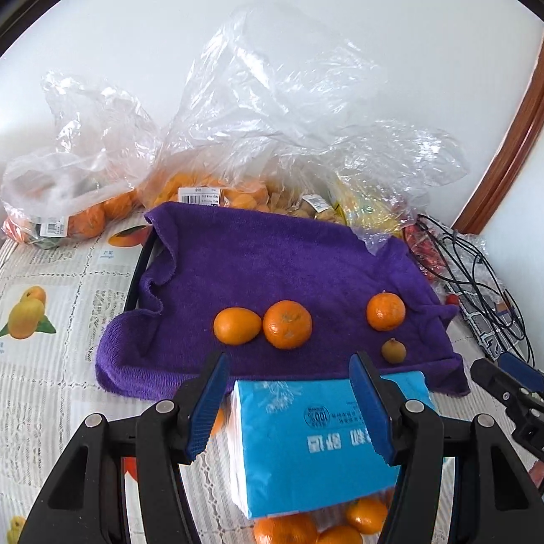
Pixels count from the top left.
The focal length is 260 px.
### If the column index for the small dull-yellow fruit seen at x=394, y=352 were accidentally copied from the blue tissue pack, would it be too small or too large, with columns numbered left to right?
too small

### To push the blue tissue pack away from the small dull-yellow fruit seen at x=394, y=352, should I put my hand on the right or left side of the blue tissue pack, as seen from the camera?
right

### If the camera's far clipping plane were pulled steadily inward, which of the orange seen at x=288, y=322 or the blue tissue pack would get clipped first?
the orange

